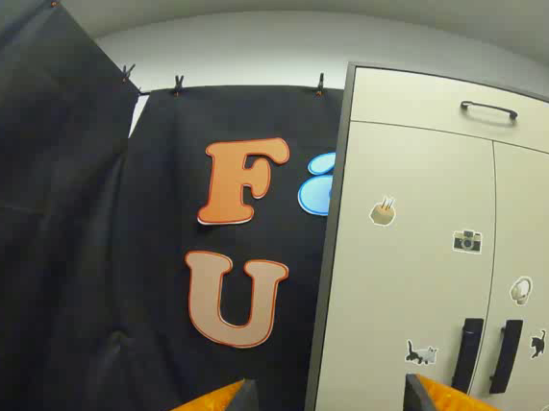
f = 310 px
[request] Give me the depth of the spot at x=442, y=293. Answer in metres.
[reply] 0.400
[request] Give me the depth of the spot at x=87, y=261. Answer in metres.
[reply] 0.880
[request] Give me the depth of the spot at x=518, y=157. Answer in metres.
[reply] 0.424
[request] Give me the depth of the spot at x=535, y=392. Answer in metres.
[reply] 0.302
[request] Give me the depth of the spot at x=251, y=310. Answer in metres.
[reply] 0.953
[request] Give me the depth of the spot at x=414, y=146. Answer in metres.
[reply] 0.477
